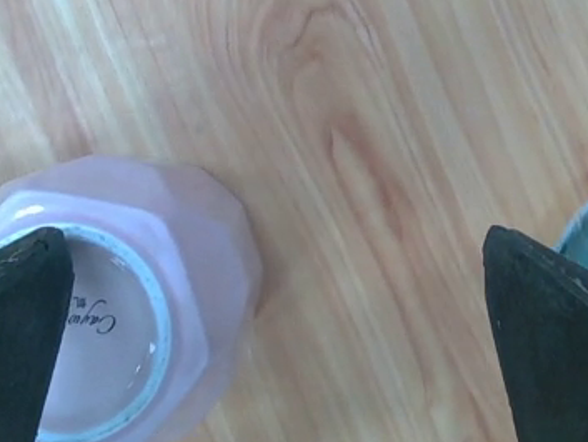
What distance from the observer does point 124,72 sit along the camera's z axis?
0.843 ft

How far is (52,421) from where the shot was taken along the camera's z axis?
0.509 feet

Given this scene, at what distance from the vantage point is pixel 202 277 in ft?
0.53

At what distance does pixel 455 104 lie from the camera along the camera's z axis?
0.26 m

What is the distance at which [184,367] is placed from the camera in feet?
0.52

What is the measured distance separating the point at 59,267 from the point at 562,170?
192 millimetres

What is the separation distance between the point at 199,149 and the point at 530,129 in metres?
0.12

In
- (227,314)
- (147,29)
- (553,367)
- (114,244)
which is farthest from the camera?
(147,29)

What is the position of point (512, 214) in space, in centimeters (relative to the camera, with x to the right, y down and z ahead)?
(8.0, -0.3, 26.6)

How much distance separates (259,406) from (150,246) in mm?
131

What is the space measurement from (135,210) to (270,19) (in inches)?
5.11

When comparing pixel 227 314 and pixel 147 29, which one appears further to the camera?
pixel 147 29

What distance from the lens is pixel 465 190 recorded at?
26.5 cm

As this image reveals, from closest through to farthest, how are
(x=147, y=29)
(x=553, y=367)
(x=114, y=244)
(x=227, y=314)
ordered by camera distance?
(x=553, y=367) → (x=114, y=244) → (x=227, y=314) → (x=147, y=29)

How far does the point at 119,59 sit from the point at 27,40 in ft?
0.11

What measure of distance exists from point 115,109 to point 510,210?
0.15 m

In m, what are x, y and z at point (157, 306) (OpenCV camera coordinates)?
(-0.029, 0.018, 0.152)

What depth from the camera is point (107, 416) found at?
0.15 m

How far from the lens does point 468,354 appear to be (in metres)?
0.27

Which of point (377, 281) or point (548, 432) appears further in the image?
point (377, 281)

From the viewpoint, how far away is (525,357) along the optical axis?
129mm

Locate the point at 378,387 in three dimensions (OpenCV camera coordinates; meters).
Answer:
(0.031, 0.060, 0.268)
